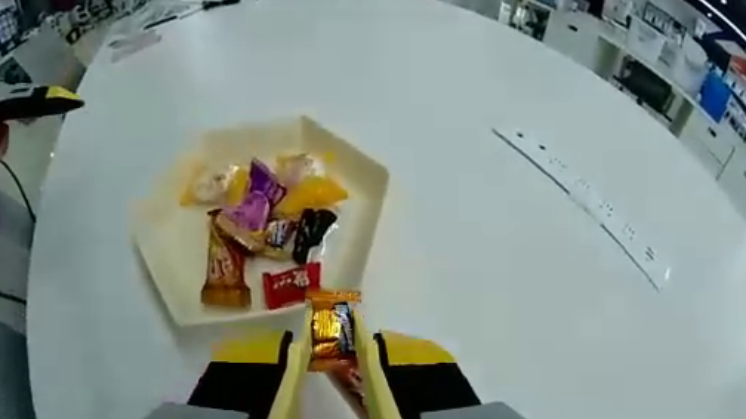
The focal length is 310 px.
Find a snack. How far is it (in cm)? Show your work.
Position in the image: (286, 286)
Endpoints: (263, 292), (318, 280)
Size in pixels = √((318 − 263)² + (292 − 280)²) = 56 px
True size ≈ 3.8 cm
Distance = focal length × true size / size in pixels = 310 × 3.8 / 56 = 21.0 cm
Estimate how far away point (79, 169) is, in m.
0.32
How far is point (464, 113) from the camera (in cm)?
38.7
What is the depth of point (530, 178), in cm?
30.3
